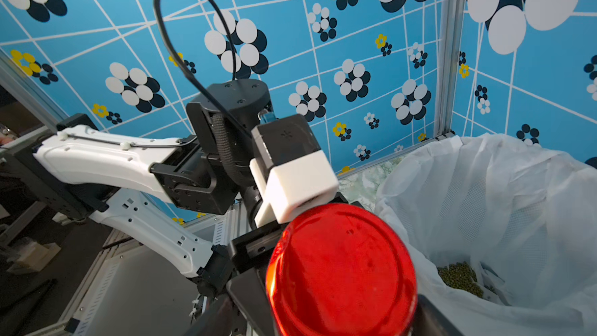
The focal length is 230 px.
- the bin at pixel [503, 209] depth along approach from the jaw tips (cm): 23.0
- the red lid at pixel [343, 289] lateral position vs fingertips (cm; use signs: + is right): +1.0
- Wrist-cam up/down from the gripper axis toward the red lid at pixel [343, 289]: up
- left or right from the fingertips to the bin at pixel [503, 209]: right
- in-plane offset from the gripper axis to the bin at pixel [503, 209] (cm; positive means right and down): [+28.6, +10.6]
